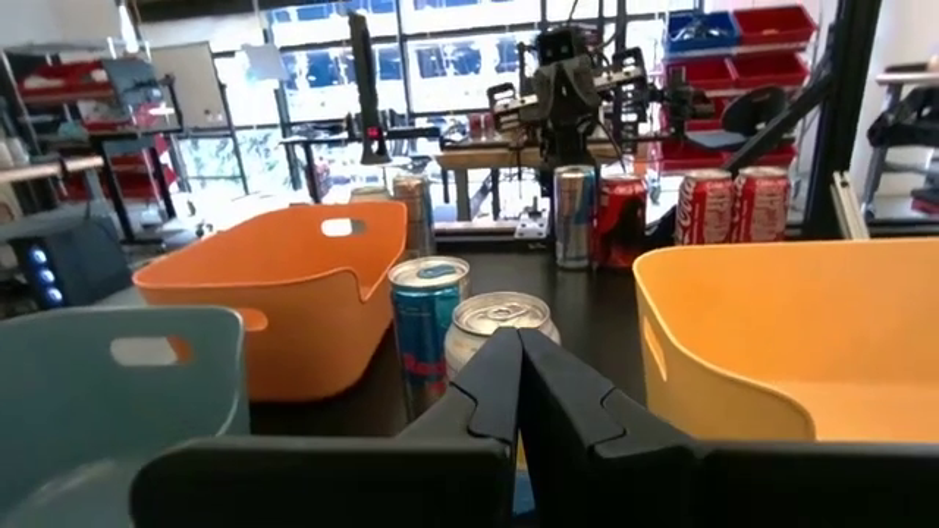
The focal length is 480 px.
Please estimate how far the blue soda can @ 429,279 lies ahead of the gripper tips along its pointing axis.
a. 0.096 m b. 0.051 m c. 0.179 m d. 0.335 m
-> c
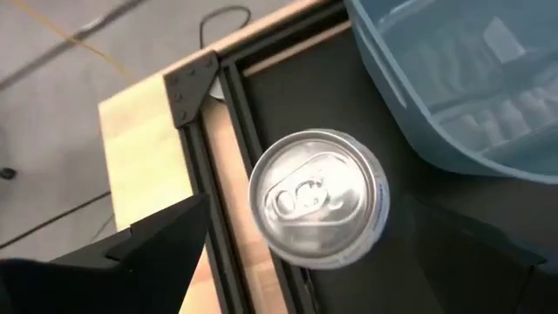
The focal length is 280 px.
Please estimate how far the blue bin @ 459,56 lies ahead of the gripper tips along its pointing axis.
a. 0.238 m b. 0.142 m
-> b
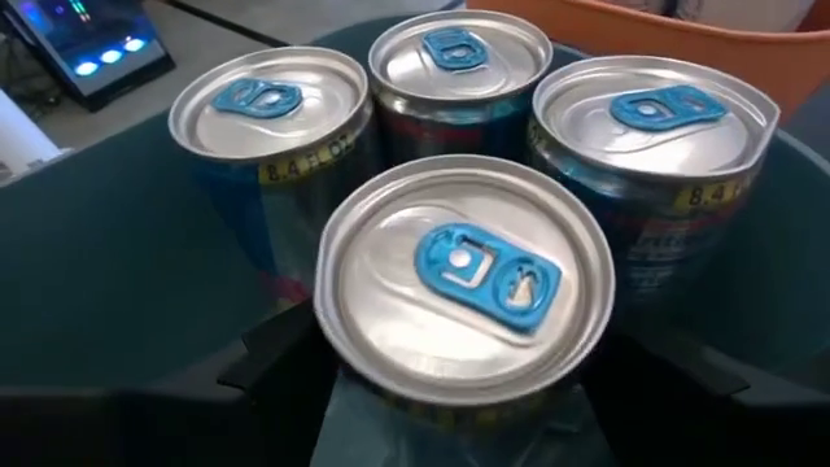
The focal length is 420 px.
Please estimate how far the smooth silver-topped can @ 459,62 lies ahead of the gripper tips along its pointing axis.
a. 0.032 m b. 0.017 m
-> a
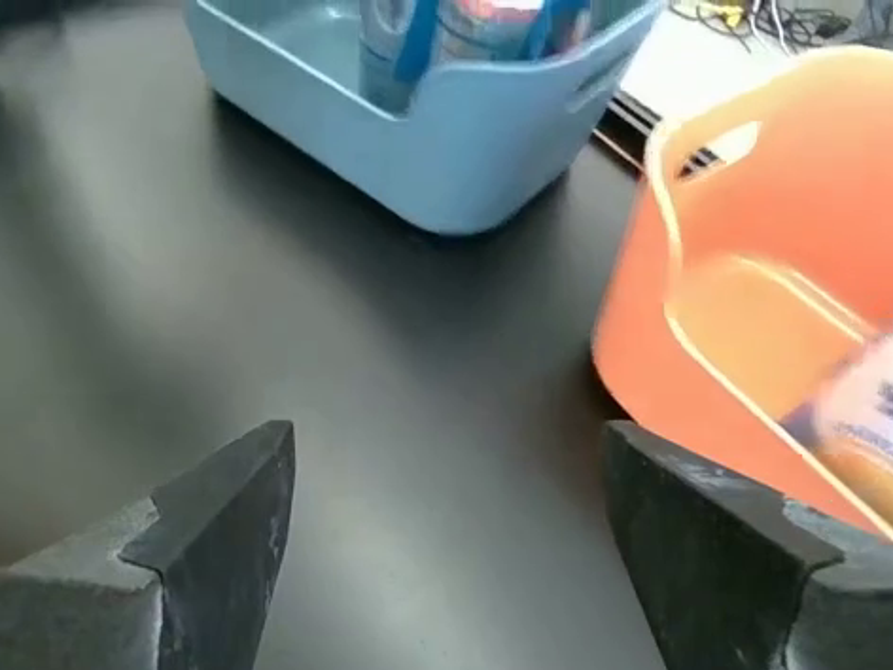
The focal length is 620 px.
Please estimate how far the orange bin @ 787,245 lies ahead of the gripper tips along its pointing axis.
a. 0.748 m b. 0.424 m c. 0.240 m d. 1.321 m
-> c
